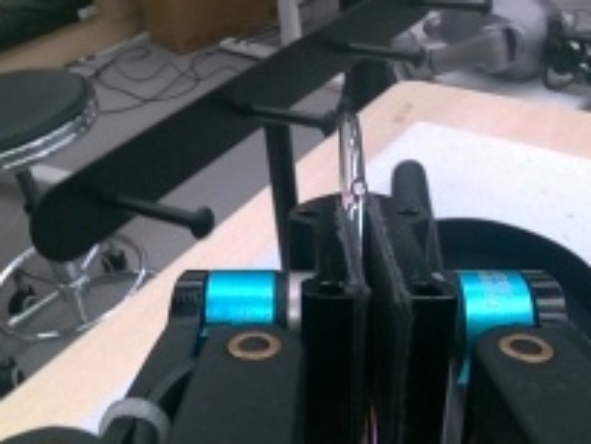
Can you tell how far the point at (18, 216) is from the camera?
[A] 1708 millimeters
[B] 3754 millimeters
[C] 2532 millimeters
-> A
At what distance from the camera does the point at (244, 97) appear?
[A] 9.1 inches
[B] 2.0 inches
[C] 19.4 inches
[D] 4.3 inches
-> A
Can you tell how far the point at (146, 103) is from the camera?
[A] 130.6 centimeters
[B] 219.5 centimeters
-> B
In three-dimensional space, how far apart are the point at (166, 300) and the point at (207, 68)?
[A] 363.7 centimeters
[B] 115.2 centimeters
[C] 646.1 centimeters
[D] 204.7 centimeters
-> D
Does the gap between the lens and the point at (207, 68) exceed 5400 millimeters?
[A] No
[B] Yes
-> A
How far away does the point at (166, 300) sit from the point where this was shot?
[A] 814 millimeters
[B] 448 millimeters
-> B
